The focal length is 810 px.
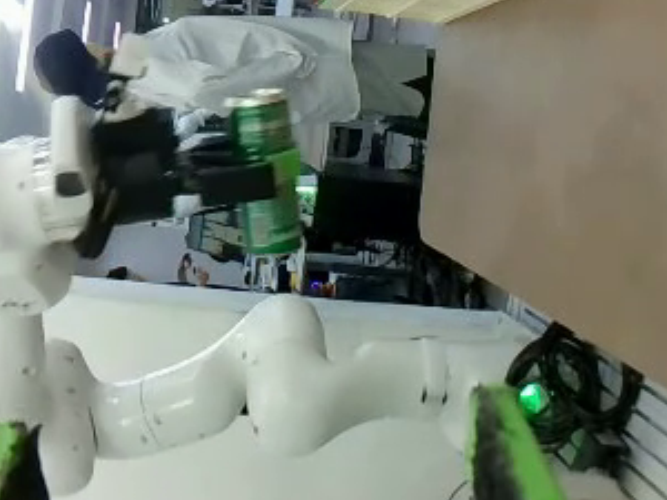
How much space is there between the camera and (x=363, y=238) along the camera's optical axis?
349.0cm

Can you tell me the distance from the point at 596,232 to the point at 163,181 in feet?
1.27

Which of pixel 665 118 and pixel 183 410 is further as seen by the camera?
pixel 183 410

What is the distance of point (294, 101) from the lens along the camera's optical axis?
2.05 metres

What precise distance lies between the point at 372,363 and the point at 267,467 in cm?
114.8

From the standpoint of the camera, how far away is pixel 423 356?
3.470 ft

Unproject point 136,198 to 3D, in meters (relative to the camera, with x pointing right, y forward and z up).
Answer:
(-0.160, 0.638, 0.041)

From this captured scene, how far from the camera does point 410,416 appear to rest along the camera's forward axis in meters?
1.05

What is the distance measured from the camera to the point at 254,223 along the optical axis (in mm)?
660

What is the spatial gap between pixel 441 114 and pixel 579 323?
21.32 inches

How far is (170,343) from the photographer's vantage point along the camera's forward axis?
1.99 m

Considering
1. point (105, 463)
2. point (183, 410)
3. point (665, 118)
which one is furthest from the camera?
point (105, 463)

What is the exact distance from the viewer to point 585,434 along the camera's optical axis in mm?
879

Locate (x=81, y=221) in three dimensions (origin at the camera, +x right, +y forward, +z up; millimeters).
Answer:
(-201, 617, 22)

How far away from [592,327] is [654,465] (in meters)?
0.21

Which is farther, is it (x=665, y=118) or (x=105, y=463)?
(x=105, y=463)

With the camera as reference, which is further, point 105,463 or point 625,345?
point 105,463

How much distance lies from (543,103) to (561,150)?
0.245ft

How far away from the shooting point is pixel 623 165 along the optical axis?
667mm

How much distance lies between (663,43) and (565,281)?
25.6cm

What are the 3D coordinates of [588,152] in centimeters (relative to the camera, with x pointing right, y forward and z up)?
(24.2, 73.0, 9.0)

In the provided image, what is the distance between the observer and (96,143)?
0.62m

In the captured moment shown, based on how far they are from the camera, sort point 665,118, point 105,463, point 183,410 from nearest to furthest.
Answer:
point 665,118 < point 183,410 < point 105,463
